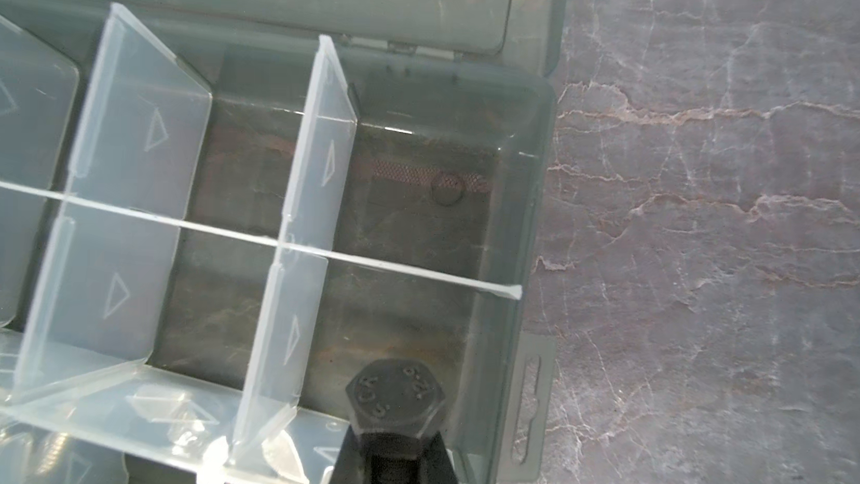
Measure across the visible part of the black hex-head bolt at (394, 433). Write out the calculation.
Real span ≈ 2.0 cm
Edge pixels: (359, 444), (444, 418)
Span in the image = √((444 - 359)² + (444 - 418)²) = 89 px
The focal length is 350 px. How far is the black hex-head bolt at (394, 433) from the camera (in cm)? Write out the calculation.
Depth = focal length × real span / span in the image = 350 × 2.0 / 89 = 7.9 cm
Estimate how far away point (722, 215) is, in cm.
15.1
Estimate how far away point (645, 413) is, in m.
0.146
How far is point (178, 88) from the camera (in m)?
0.146
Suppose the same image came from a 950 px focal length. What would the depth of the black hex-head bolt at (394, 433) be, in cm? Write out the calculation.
Depth = focal length × real span / span in the image = 950 × 2.0 / 89 = 21.3 cm
